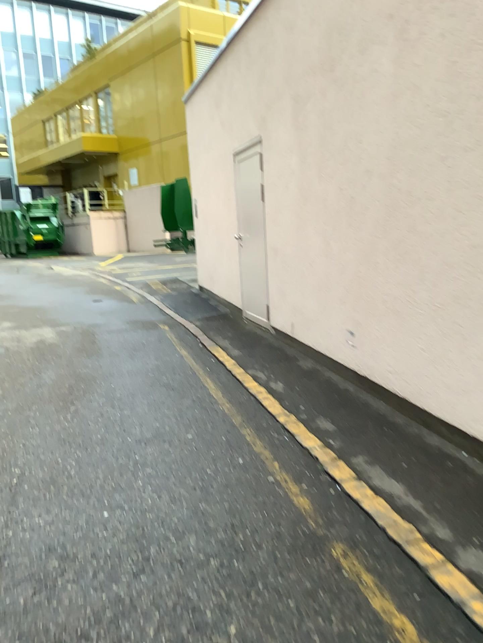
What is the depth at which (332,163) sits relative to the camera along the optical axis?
4.11 metres

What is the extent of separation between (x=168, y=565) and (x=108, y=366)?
2.91 metres

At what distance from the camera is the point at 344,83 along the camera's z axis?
12.4ft

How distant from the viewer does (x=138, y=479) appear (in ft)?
9.53

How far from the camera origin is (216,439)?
11.1 ft

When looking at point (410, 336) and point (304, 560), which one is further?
point (410, 336)

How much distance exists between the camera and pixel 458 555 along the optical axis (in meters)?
2.16

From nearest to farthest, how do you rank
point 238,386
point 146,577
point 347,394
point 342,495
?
point 146,577
point 342,495
point 347,394
point 238,386

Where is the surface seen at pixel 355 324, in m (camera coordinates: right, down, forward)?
(0.86, 0.07, 4.05)

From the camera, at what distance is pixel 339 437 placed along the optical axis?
3.31 meters

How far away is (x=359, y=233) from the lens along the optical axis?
3.82m

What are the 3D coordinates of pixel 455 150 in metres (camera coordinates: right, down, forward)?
(1.10, -0.84, 2.75)

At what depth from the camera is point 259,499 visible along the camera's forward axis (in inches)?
105

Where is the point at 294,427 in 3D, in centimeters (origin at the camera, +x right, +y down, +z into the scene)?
(36, 74, 353)

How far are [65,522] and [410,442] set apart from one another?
1950mm

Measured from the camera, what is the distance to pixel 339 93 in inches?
152

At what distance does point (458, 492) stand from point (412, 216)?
156 cm

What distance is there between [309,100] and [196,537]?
347 cm

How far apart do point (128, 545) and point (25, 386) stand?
2502 mm

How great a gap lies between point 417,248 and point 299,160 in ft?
6.19

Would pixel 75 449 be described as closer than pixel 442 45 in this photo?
No

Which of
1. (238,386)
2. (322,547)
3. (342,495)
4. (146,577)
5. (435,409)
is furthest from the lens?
(238,386)

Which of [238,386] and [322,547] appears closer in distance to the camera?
[322,547]
